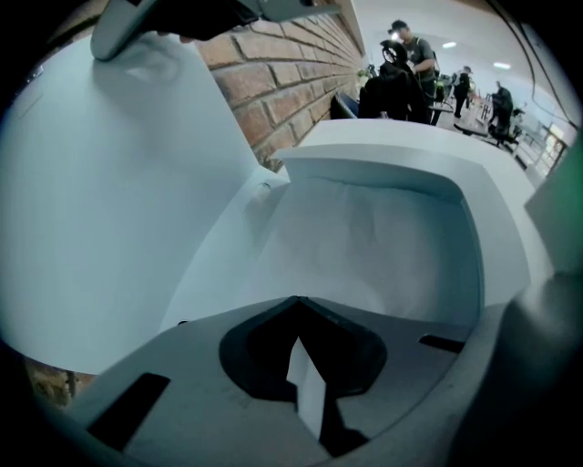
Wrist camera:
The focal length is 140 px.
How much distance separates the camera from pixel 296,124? approximately 10.0 in
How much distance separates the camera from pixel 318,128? approximately 12.1 in
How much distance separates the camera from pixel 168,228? approximately 4.5 in
